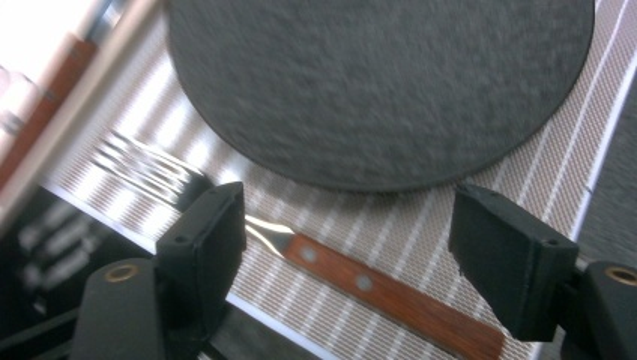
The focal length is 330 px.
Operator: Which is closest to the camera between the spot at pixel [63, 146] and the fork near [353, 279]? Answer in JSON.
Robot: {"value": "fork near [353, 279]"}
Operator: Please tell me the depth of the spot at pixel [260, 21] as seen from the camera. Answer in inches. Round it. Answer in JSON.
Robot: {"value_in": 7}
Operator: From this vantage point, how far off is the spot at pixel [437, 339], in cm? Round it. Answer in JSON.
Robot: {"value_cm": 14}
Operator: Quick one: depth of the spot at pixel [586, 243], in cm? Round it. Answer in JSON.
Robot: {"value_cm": 15}
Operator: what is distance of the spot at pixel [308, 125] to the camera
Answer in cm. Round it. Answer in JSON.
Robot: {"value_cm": 15}
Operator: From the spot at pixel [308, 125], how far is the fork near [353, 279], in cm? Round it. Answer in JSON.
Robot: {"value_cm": 7}
